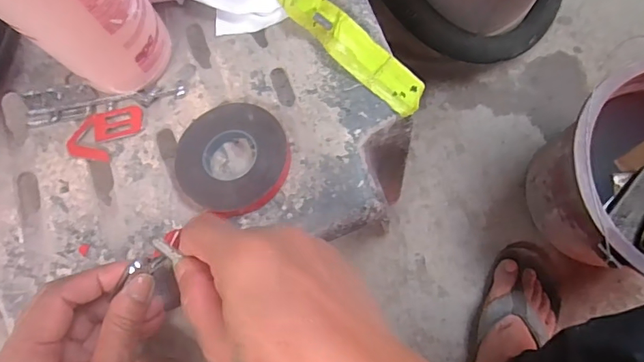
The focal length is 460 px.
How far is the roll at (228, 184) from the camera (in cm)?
33.4
